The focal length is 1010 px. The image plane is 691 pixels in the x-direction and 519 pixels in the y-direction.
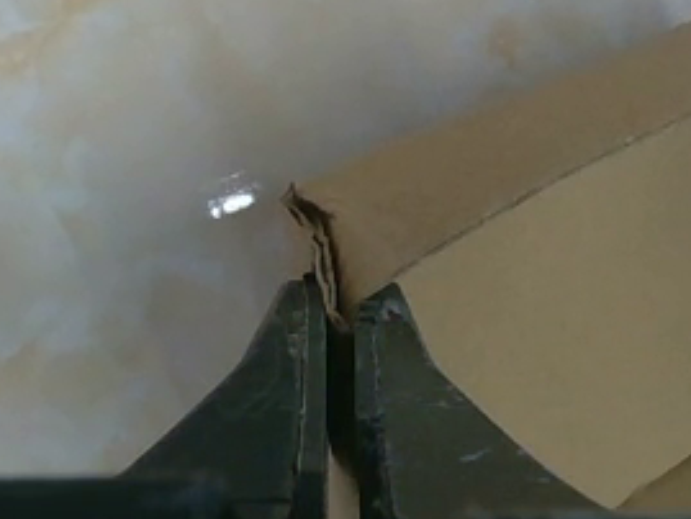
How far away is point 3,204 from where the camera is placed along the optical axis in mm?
209

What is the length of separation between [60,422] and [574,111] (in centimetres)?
12.2

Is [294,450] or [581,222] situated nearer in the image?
[294,450]

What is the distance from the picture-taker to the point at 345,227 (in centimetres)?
14.1

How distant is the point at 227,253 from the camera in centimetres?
23.0

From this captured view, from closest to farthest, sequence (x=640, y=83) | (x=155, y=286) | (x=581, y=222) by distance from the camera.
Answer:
1. (x=640, y=83)
2. (x=581, y=222)
3. (x=155, y=286)

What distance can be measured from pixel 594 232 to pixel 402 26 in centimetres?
8.5

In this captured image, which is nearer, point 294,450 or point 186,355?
point 294,450

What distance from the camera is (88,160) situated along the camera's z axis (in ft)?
0.715

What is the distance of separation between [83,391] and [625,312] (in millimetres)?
117

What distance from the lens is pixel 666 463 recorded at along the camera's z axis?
0.873 ft

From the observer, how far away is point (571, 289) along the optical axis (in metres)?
0.205

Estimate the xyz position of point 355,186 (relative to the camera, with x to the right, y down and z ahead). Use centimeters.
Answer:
(0.2, -1.1, 14.9)

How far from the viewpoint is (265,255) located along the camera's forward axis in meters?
0.234

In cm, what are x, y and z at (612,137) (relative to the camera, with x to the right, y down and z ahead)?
(4.1, -1.9, 15.3)

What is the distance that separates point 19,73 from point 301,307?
11.3 cm

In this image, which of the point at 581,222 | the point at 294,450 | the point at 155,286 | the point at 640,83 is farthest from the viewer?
the point at 155,286

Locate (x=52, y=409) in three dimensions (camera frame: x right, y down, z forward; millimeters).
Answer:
(-61, 31, 210)

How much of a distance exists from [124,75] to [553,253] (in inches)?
4.02

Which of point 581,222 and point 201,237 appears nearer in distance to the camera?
point 581,222

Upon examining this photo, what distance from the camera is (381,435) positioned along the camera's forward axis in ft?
0.299

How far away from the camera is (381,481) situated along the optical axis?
0.079 metres
